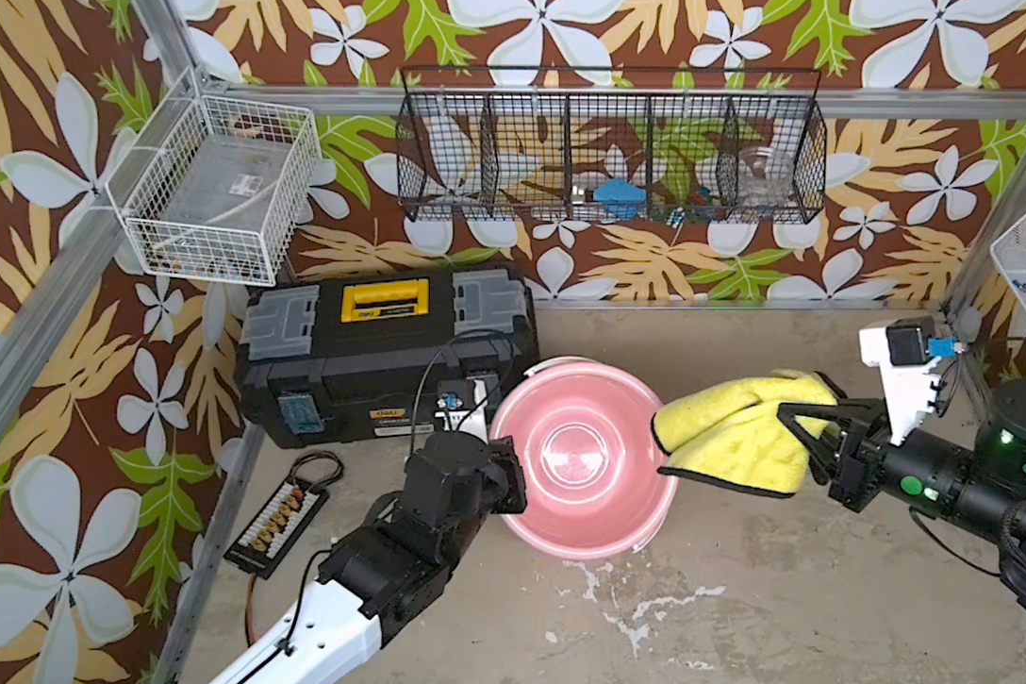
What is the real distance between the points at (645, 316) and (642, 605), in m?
0.52
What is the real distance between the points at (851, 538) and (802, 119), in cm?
57.9
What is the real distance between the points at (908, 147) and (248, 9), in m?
0.93
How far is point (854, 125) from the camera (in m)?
1.00
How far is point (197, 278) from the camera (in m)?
0.82
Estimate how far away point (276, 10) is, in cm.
87.4
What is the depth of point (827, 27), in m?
0.89
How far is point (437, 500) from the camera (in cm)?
55.9
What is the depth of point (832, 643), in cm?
86.3
